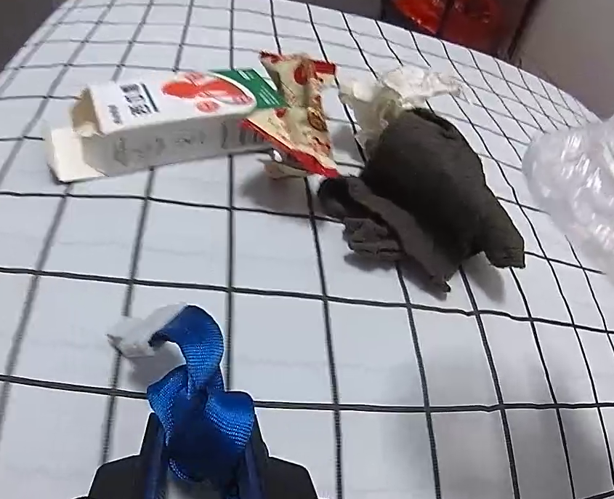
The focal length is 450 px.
Between the point at (147, 480) and the point at (516, 112), the one closer to the camera is the point at (147, 480).
Of the pair the point at (213, 282) and the point at (70, 54), the one farther out is the point at (70, 54).
Seen from the camera, the point at (291, 289) lies at a depth of 18.3 cm.
The point at (401, 494) appears at a camera distance of 13.7 cm.
The z-distance from the camera to the point at (221, 494) is 12.2 cm.
